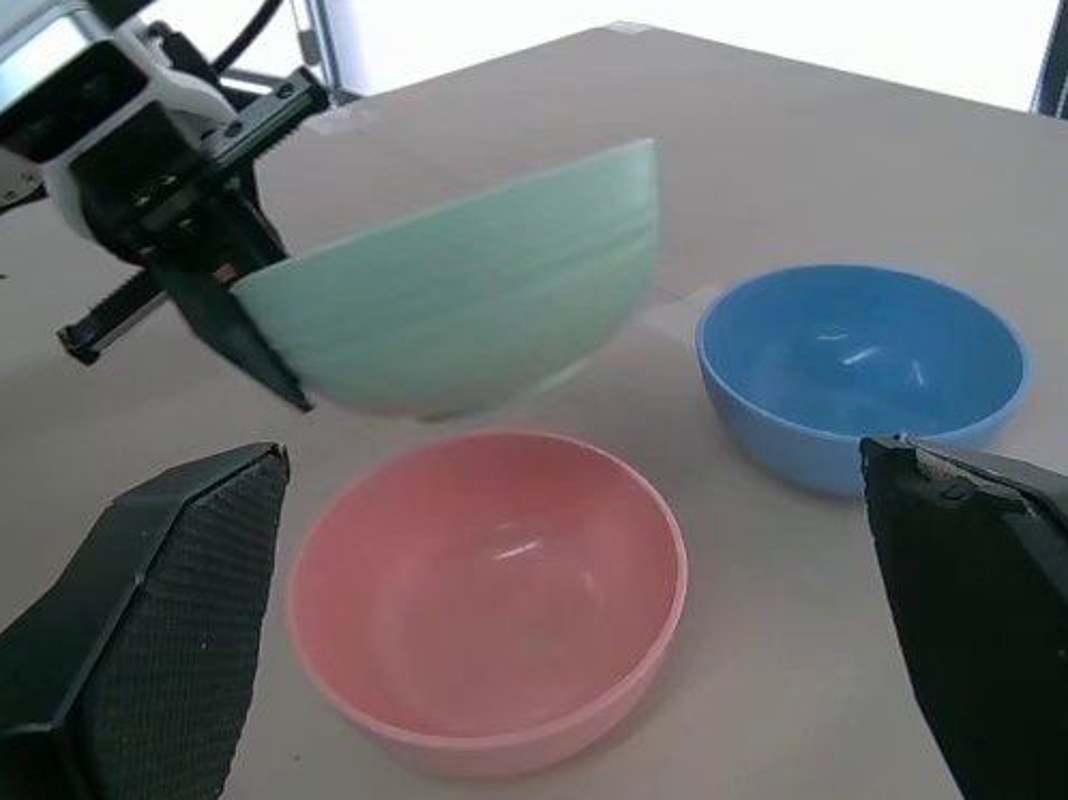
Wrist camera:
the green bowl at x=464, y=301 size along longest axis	4.5 in
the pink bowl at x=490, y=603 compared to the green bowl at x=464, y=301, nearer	the green bowl
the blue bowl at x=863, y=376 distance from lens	15.6 in
